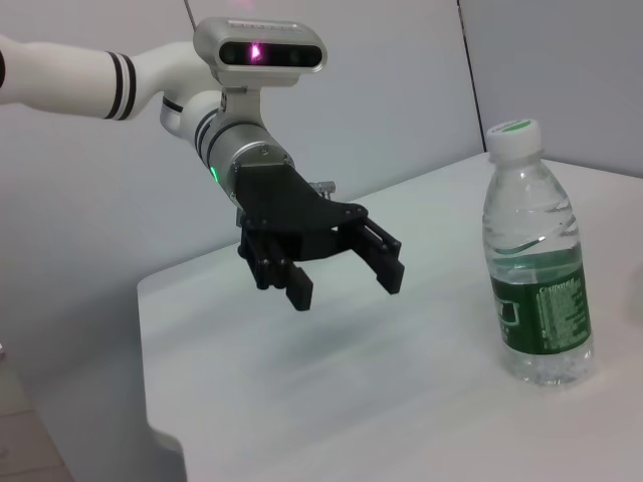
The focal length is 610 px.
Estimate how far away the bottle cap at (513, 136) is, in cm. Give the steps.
Real span ≈ 2.4 cm
Edges: (510, 121), (518, 158)
Span in the image = √((518 − 510)² + (158 − 121)²) = 38 px
Distance = focal length × real span ÷ span in the image = 610 × 2.4 ÷ 38 = 38.5 cm
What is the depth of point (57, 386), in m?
0.868
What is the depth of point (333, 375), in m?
0.500
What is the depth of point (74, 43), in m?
0.760
